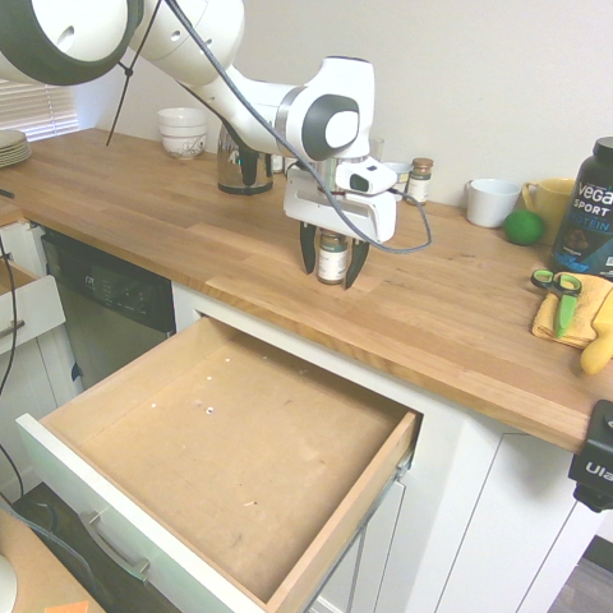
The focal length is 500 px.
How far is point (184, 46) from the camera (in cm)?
45.9
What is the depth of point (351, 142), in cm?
67.3
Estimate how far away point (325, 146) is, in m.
0.644
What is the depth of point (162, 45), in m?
0.458
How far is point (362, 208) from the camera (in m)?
0.751
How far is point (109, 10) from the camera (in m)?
0.331
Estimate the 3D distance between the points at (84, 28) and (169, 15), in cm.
13.5
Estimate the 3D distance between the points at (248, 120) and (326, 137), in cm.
11.7
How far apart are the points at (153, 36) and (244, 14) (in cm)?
9.6
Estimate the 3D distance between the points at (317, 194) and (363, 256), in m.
0.123
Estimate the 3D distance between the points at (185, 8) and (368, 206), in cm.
40.0
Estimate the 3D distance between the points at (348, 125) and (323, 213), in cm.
17.3
